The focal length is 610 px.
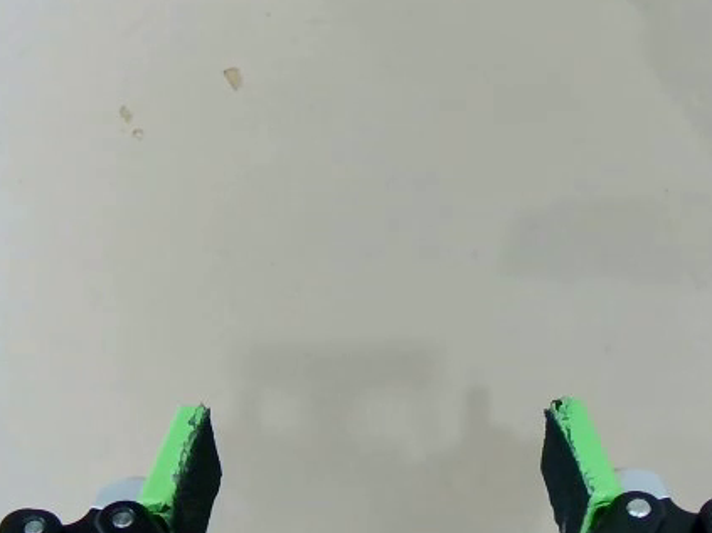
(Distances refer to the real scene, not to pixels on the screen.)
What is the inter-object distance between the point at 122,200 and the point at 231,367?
100mm

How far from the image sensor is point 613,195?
252mm

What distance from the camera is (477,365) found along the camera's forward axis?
0.837 feet

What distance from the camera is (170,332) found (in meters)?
0.28

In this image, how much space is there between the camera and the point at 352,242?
0.27m

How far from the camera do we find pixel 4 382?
0.29 metres

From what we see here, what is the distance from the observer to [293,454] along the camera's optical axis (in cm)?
26.3

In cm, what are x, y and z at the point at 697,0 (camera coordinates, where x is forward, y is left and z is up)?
(25.0, -16.9, 13.3)

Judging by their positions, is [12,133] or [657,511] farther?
[12,133]

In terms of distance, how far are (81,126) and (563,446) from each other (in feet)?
0.93

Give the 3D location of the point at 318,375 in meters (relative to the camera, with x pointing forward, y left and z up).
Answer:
(0.265, 0.017, -0.048)

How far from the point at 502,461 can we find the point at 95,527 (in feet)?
0.64

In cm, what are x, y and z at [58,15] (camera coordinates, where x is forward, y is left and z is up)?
(30.7, 17.7, 14.4)

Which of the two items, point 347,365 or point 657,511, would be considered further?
point 347,365

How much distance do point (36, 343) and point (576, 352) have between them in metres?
0.27

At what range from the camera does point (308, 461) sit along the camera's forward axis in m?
0.26

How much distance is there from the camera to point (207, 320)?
10.82 inches

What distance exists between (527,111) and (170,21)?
18.9 cm

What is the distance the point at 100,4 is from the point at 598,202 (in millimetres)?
285

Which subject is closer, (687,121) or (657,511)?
(657,511)

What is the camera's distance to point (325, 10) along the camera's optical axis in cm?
28.1
